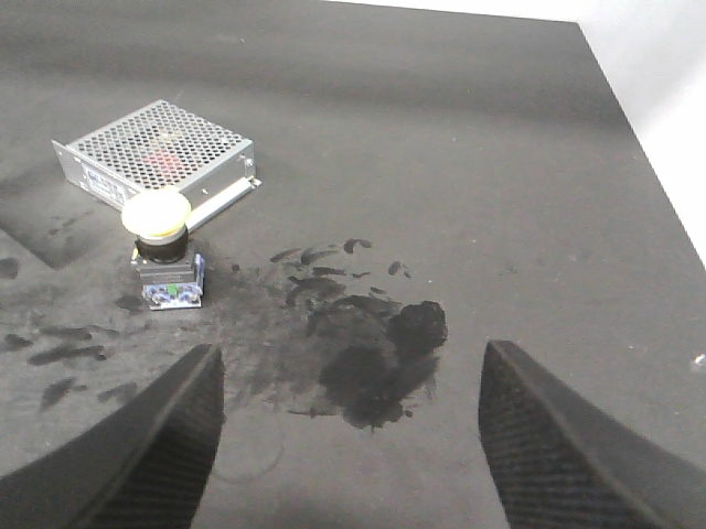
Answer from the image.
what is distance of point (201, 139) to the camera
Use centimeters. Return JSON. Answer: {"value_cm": 44.8}
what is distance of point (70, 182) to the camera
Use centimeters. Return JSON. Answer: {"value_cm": 45.9}
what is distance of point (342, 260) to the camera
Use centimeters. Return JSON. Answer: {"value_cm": 40.8}
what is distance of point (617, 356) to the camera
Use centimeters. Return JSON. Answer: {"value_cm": 35.7}
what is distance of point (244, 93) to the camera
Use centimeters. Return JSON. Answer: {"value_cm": 58.5}
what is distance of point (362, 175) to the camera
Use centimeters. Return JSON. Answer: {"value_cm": 48.8}
